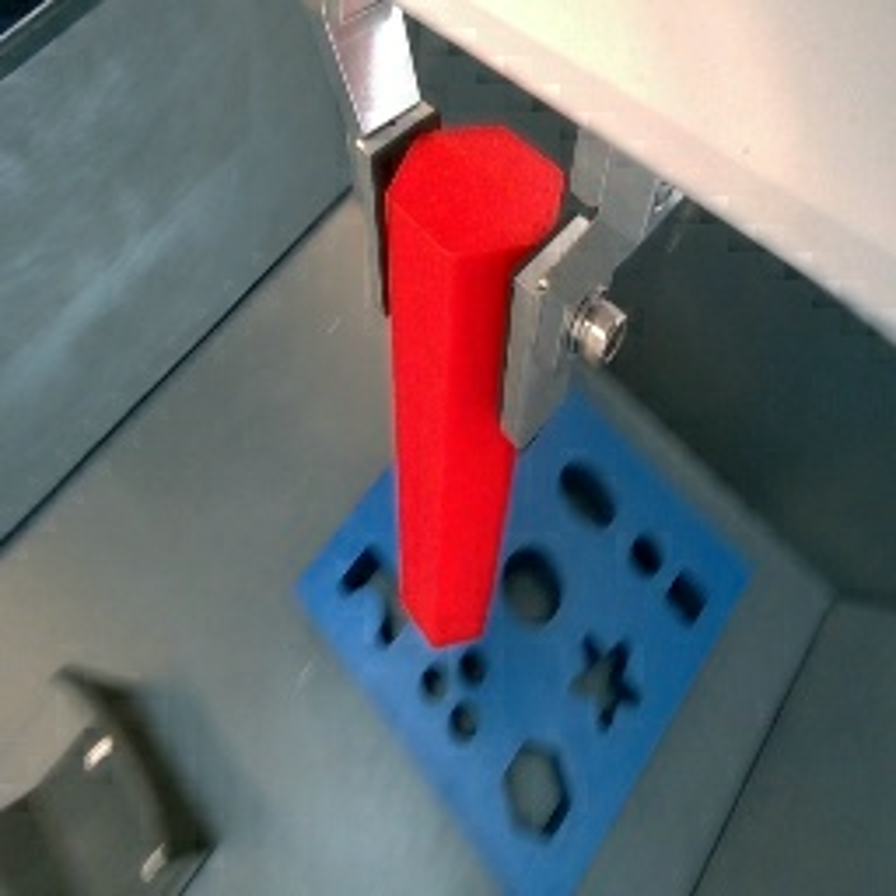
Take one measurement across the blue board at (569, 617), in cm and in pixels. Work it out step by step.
Physical size ≈ 23.7 cm
Edges: (401, 738), (703, 522)
Size in the image = √((703 − 401)² + (738 − 522)²) = 371 px
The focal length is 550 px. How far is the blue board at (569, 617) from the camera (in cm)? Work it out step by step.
Depth = focal length × physical size ÷ size in the image = 550 × 23.7 ÷ 371 = 35.1 cm
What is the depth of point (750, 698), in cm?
39.4
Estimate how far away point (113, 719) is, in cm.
36.7
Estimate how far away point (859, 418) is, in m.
0.343
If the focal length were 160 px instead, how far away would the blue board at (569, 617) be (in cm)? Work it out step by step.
Depth = focal length × physical size ÷ size in the image = 160 × 23.7 ÷ 371 = 10.2 cm
